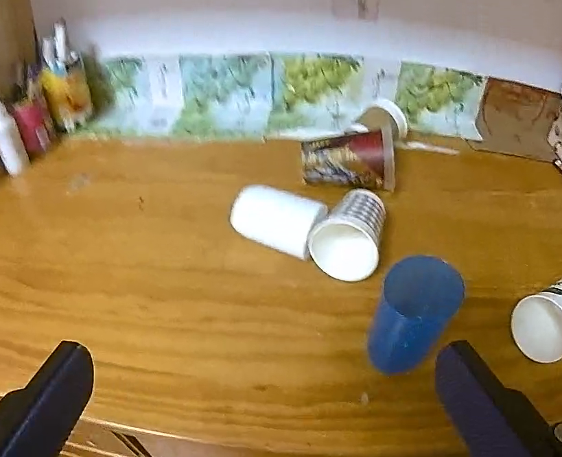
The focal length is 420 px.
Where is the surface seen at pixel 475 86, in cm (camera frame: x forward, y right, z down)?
(63.2, 33.5, -24.1)

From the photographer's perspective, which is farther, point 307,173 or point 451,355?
point 307,173

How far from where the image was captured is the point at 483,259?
17.80 inches

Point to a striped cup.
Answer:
[351,233]

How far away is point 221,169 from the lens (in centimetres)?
56.6

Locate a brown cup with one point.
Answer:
(382, 120)

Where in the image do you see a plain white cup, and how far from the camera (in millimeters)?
(276, 219), 426 millimeters

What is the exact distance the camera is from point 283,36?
0.609m

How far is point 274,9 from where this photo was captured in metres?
0.580

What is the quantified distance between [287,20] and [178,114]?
24.2cm

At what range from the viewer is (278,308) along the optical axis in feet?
1.316

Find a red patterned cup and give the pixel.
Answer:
(348,161)

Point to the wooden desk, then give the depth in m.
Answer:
(121,302), 0.398 m

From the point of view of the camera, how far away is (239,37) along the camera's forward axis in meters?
0.614

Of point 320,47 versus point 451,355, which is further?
point 320,47

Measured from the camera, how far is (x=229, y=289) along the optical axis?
0.416 meters

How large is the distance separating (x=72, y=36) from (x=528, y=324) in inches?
31.27

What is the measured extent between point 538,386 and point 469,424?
0.337 metres

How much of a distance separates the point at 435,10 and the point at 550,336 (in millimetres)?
492

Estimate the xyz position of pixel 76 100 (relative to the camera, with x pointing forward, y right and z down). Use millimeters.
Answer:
(615, -340, -215)

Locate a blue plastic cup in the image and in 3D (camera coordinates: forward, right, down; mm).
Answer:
(413, 312), at (288, 96, 61)

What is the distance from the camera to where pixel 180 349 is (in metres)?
0.363

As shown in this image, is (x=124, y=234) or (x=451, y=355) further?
(x=124, y=234)
